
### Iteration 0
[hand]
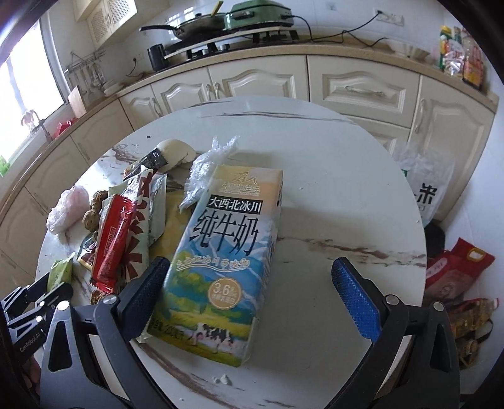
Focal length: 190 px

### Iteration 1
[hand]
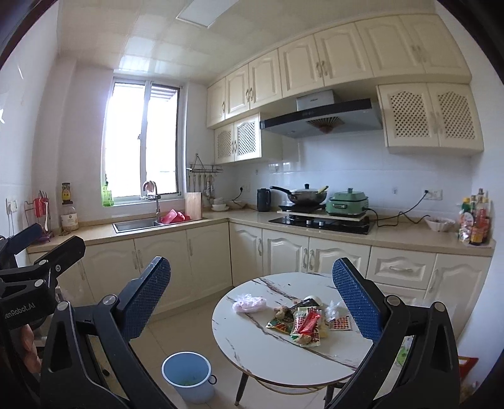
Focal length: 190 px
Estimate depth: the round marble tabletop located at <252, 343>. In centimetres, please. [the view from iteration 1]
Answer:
39.8 centimetres.

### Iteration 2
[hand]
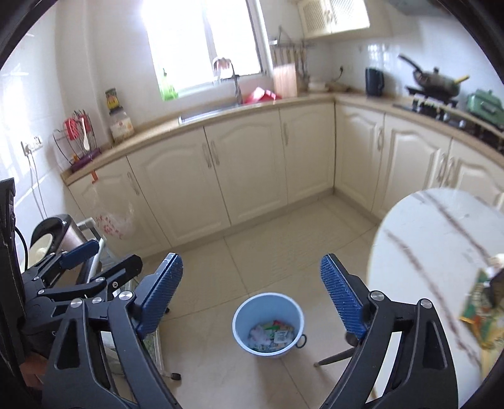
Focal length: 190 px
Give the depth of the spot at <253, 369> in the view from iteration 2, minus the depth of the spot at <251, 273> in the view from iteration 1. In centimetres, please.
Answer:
-100.5 centimetres.

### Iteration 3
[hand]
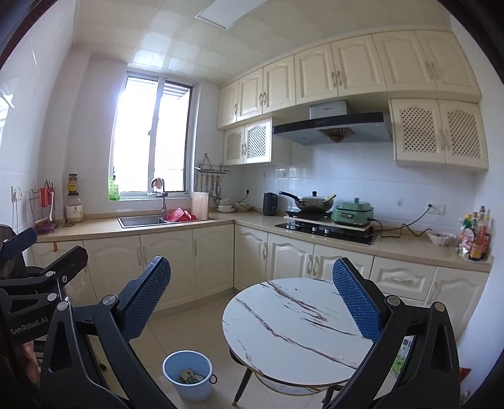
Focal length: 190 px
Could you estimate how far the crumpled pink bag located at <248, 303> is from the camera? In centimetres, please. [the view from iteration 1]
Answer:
53.4 centimetres.
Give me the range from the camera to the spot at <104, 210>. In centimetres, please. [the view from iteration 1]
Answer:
141.5 centimetres.
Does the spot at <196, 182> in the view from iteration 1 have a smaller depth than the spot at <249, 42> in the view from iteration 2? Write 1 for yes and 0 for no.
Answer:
0
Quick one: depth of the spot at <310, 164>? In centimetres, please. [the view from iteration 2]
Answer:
125.7 centimetres.
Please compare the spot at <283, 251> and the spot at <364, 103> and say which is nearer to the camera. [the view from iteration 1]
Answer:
The spot at <364, 103>.
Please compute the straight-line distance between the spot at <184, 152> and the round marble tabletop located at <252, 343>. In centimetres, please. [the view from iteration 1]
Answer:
199.3 centimetres.
